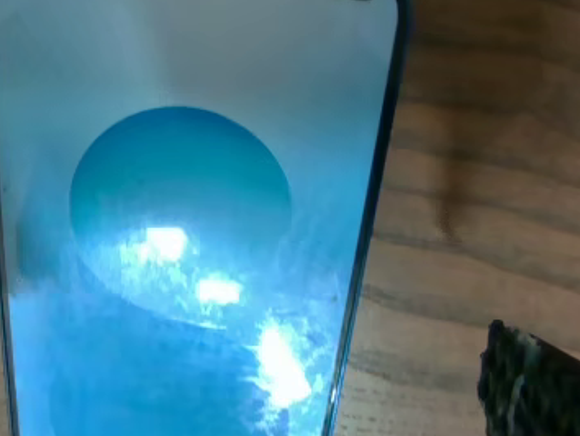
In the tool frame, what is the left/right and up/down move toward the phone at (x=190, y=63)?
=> 0.6 centimeters to the left; 4.8 centimeters up.
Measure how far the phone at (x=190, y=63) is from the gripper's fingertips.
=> 5.3 centimeters.
